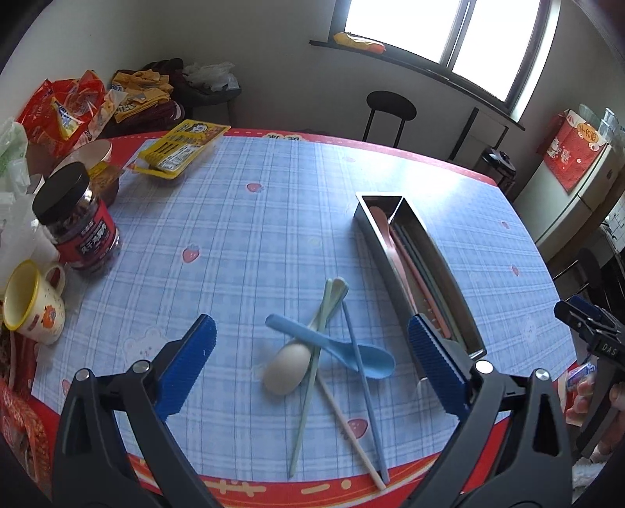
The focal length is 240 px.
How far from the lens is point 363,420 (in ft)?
0.683

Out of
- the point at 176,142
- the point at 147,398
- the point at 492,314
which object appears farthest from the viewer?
the point at 176,142

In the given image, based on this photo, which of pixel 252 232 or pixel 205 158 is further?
pixel 205 158

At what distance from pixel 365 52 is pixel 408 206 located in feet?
3.347

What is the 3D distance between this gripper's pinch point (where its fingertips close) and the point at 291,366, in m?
0.117

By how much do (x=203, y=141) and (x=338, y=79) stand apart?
3.091ft

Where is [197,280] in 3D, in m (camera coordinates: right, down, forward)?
(-0.144, 0.037, 0.276)

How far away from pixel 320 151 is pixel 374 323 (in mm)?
380

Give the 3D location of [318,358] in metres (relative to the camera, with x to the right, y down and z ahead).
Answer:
(0.006, 0.111, 0.230)

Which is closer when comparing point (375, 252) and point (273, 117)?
point (375, 252)

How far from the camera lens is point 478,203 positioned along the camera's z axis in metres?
0.511

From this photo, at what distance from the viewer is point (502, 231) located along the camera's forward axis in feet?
1.529

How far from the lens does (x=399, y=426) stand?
0.205 meters

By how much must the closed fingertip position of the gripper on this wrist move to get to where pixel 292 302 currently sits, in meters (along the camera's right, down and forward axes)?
(-0.024, 0.027, 0.152)

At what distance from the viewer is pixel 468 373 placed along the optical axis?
0.061 meters

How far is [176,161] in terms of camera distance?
34.2cm

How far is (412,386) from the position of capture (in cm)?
23.7

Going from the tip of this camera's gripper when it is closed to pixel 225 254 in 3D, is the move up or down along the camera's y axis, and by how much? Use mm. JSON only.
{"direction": "up", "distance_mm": 30}

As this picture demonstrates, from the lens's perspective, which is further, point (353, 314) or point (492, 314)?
point (492, 314)

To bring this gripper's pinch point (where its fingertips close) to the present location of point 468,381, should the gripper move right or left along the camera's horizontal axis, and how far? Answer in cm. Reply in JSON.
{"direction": "right", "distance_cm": 5.2}

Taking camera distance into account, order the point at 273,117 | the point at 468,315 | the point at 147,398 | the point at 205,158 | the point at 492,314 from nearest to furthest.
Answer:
1. the point at 147,398
2. the point at 468,315
3. the point at 492,314
4. the point at 205,158
5. the point at 273,117

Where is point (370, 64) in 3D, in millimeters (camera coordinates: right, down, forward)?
(289, -932, 913)

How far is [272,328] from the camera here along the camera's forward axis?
0.237 m

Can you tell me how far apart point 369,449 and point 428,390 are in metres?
0.104

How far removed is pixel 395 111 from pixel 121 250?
1178 millimetres

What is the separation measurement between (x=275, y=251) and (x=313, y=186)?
0.516 feet

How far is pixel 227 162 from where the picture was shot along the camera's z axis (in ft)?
1.397
